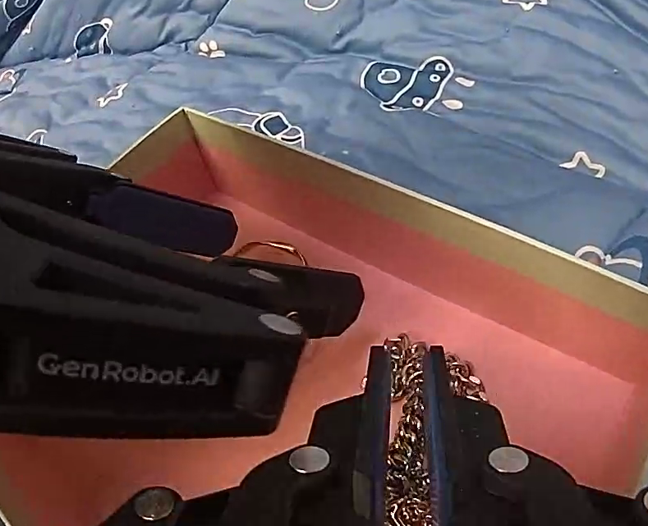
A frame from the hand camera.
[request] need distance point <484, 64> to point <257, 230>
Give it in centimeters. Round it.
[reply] Best guess: 15 cm.
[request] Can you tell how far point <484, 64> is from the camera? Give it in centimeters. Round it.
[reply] Approximately 25 cm.
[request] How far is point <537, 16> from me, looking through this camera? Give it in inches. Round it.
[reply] Close to 10 in.
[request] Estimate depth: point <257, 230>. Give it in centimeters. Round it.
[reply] About 21 cm.
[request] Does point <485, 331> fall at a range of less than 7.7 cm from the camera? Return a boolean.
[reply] false
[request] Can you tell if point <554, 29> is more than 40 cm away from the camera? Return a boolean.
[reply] false
